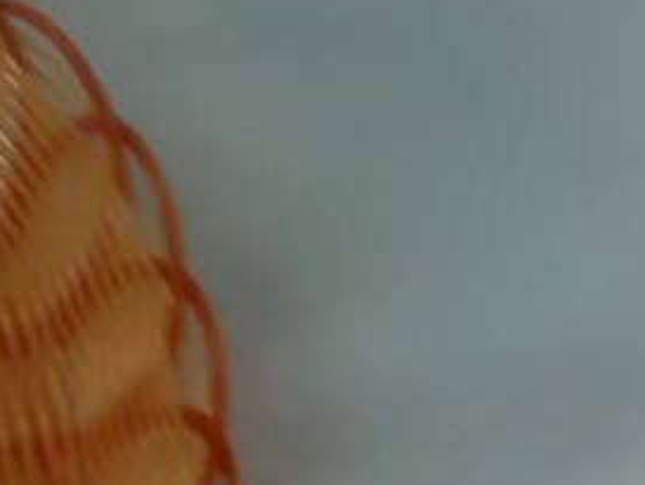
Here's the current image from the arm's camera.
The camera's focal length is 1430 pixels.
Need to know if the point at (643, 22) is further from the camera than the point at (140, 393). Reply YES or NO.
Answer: YES.
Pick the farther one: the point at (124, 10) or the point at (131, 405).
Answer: point at (124, 10)
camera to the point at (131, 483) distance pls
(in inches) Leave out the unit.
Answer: 10.5
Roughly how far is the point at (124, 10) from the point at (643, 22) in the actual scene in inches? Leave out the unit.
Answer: 4.9
